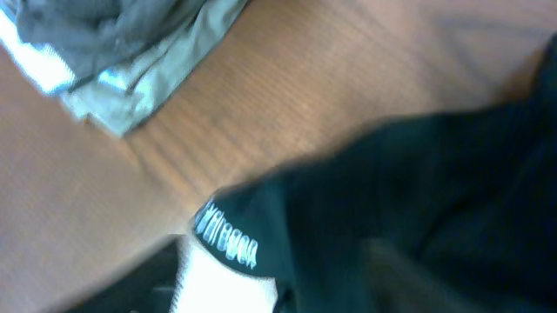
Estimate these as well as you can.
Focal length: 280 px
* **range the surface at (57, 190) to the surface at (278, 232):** 19.8 cm
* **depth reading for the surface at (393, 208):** 19.4 cm
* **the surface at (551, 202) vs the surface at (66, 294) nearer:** the surface at (551, 202)
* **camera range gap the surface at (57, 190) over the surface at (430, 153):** 3.7 cm
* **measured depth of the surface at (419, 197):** 19.5 cm
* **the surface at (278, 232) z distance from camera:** 18.2 cm
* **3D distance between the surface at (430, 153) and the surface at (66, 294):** 29.6 cm
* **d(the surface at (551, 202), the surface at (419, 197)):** 8.3 cm
